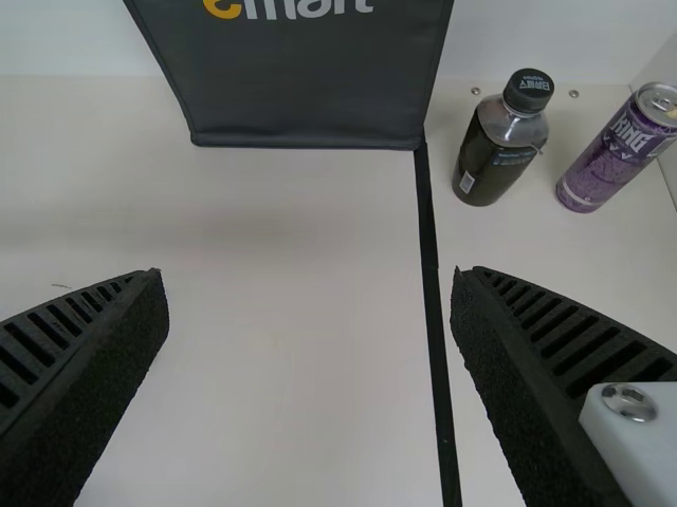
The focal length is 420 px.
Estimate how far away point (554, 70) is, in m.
0.58
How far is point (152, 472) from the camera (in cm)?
38.5
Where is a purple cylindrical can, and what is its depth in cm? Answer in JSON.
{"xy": [640, 131], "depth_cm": 38.0}
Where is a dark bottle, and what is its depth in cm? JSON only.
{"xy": [506, 134], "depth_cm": 39.5}
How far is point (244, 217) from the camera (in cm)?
50.2
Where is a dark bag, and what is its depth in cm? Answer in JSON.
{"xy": [264, 73], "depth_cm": 44.6}
